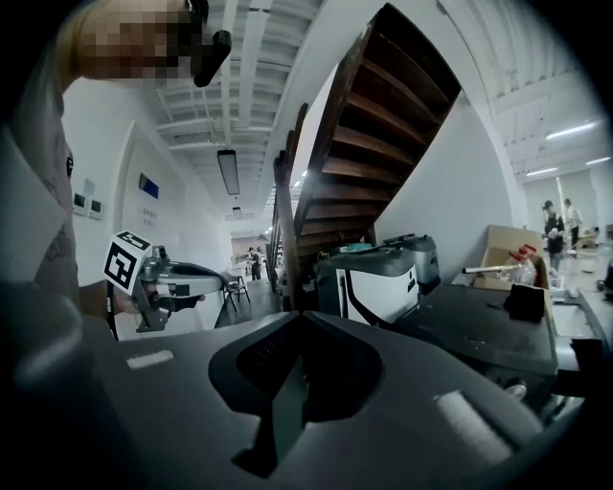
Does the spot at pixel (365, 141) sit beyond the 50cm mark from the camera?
yes
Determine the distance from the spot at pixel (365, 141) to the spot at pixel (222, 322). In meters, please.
approx. 3.218m
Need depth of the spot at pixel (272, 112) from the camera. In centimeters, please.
approx. 119.8cm
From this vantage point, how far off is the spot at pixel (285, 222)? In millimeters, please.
approx. 1736mm
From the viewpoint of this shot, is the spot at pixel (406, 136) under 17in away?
no
